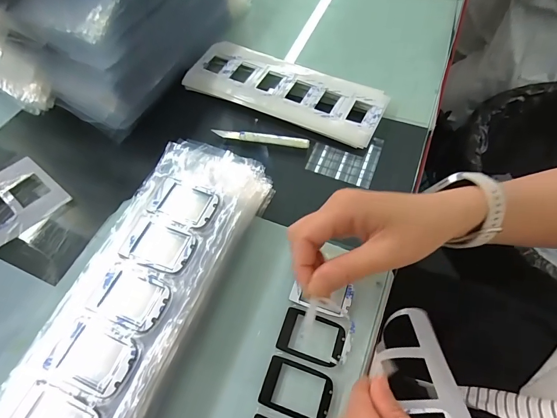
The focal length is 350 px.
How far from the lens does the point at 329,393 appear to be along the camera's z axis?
264 mm

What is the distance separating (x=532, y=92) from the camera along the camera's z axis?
75.0cm

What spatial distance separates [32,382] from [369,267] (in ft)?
0.733

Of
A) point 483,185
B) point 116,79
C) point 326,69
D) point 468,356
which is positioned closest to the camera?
point 483,185

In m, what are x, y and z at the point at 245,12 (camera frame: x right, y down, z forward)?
(-0.050, -0.299, 0.535)

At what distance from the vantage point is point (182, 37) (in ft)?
1.411

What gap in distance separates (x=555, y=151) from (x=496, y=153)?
125 millimetres

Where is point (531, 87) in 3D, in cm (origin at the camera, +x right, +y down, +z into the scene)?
(53.7, -25.7, 74.4)

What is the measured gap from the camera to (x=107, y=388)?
0.705ft

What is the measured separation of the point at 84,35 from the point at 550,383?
0.477m

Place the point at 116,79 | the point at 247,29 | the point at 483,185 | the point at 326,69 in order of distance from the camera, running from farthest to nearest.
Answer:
the point at 326,69 → the point at 247,29 → the point at 116,79 → the point at 483,185

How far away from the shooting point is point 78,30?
311mm

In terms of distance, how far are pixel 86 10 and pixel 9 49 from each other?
139 mm

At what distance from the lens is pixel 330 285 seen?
0.237 metres

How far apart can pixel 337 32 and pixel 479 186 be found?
49.7 centimetres

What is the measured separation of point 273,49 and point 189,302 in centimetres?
48.1

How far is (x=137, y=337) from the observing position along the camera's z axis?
9.09 inches

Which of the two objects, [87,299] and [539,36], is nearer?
[87,299]

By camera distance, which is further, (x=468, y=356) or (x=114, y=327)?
(x=468, y=356)

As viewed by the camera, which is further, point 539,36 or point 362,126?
point 539,36

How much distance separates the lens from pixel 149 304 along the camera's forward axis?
24.2 cm

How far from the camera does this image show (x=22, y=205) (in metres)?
0.354

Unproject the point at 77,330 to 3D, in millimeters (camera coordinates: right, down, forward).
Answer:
(-133, 80, 232)
